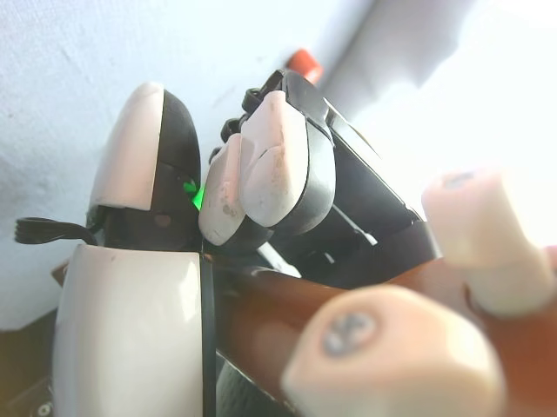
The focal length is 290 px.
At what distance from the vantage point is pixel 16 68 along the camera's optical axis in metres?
0.17

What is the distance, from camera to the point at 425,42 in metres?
0.36

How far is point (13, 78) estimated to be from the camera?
17.6 cm

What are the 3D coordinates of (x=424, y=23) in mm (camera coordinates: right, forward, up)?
(155, 348, 244)

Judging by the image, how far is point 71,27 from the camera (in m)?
0.18

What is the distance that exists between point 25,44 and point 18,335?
539mm

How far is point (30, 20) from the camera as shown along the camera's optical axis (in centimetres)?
15.8

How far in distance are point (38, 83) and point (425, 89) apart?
414 mm

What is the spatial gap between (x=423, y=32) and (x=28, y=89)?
0.40 meters

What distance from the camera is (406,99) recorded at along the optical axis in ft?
1.37

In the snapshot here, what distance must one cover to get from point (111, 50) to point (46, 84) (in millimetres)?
50

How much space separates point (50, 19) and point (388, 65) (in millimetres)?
382

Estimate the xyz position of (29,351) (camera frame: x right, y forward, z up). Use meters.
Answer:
(-0.465, 0.482, -0.225)

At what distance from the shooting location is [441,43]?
346 mm

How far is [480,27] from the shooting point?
1.031 ft

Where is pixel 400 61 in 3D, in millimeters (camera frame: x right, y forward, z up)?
(141, 392, 221)

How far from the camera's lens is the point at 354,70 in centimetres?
45.3
